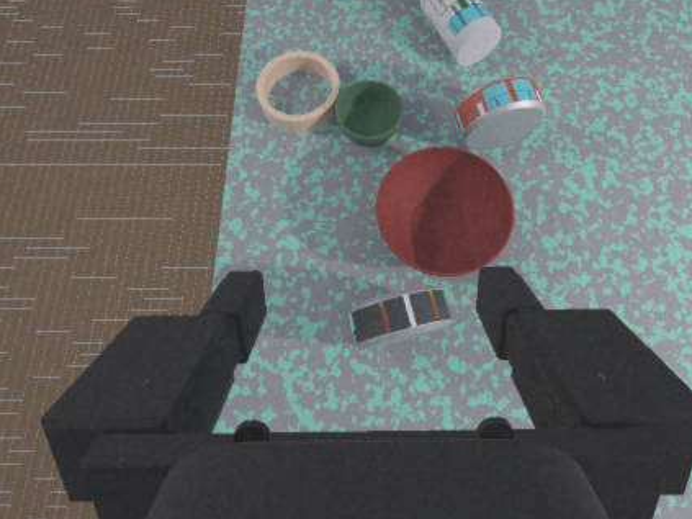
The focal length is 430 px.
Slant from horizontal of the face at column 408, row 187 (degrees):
43
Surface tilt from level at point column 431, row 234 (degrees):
0
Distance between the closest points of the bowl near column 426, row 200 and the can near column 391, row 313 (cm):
1
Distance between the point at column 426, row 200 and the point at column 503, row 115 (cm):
11
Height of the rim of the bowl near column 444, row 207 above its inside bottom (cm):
4
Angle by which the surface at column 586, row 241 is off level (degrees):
0
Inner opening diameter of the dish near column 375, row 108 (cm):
7
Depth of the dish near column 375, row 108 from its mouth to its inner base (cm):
3
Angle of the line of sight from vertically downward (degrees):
14
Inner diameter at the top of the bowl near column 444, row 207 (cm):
12
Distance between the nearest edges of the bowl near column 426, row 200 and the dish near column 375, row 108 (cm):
4
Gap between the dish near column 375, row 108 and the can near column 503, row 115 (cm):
5
